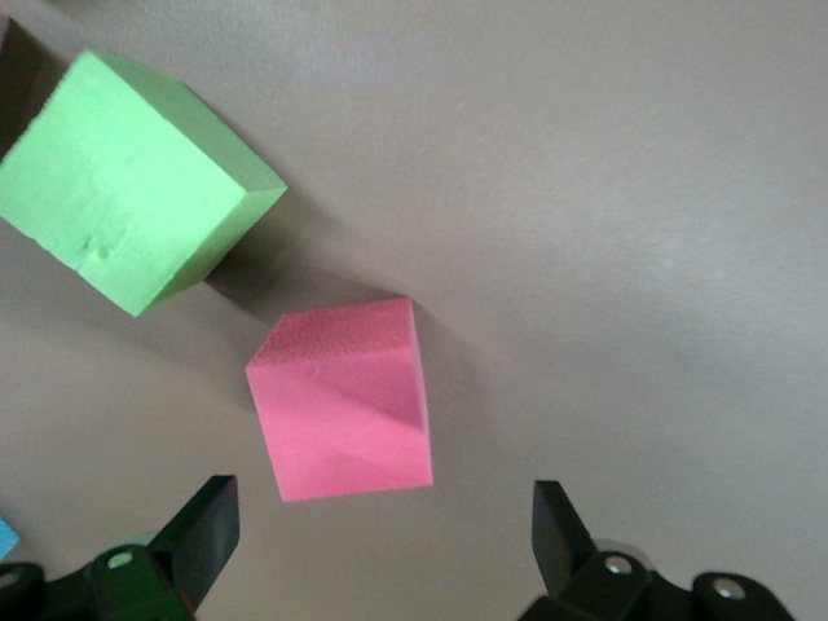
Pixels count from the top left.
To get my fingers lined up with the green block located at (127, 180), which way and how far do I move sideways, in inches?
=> Around 3.2 inches to the left.
